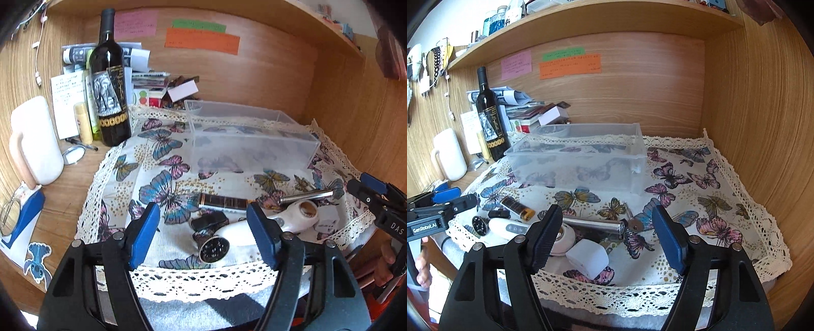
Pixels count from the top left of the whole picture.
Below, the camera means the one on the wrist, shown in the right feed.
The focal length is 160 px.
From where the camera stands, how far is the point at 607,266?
15.6 cm

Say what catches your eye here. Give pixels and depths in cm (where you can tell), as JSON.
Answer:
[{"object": "clear bin", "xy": [636, 142]}, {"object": "steel tube", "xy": [595, 225], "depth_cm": 18.0}]

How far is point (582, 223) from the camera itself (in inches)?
7.38

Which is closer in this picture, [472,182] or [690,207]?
[690,207]

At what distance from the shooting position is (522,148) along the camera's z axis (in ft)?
1.020

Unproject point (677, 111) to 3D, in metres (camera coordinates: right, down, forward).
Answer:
(0.214, -0.175, 0.423)

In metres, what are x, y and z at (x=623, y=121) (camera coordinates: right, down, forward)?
(0.051, -0.146, 0.473)

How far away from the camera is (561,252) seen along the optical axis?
156 mm

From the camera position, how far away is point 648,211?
22.6 cm

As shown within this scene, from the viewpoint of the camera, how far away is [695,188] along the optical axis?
26.1cm

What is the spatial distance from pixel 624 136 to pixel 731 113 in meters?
0.282

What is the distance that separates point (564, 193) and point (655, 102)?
36.2 cm

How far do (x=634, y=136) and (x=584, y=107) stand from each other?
184 millimetres

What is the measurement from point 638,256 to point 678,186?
159 mm

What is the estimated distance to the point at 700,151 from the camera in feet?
1.184

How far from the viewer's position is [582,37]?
0.333 meters

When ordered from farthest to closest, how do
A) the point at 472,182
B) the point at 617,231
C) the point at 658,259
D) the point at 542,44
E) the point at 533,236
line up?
the point at 542,44 > the point at 472,182 > the point at 617,231 > the point at 658,259 > the point at 533,236

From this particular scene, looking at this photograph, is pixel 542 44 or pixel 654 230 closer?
pixel 654 230
